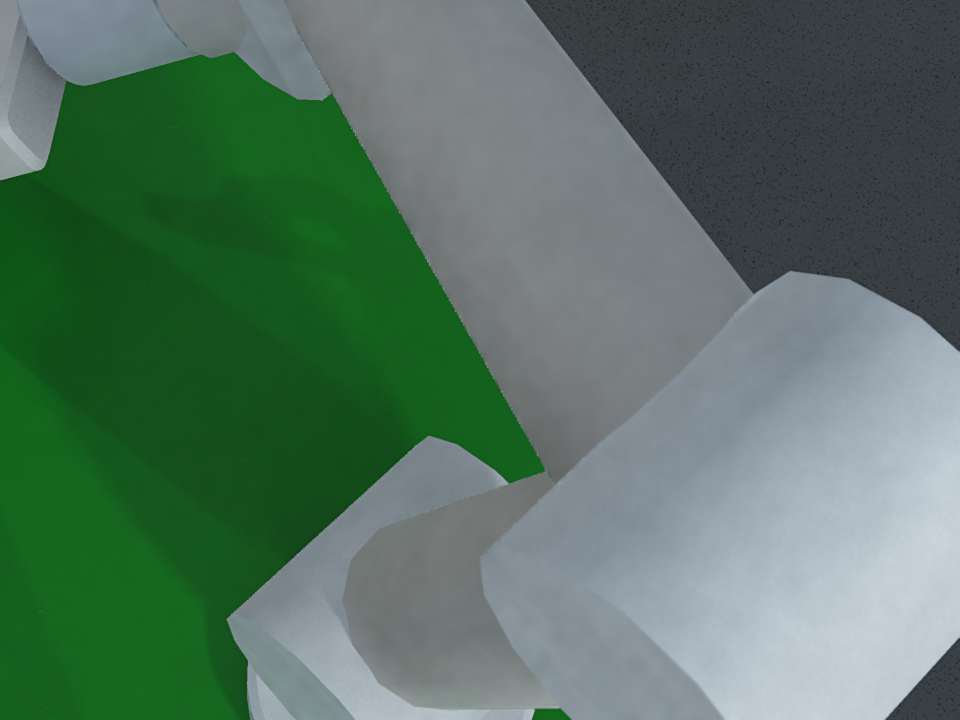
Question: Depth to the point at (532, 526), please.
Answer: 478 mm from the camera.

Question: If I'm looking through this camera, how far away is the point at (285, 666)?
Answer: 769 mm.

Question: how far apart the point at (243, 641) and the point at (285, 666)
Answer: I get 35 mm.

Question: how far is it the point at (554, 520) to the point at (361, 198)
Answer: They're about 551 mm apart.

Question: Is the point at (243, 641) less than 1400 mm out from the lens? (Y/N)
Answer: Y

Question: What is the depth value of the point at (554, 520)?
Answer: Maybe 475 mm.

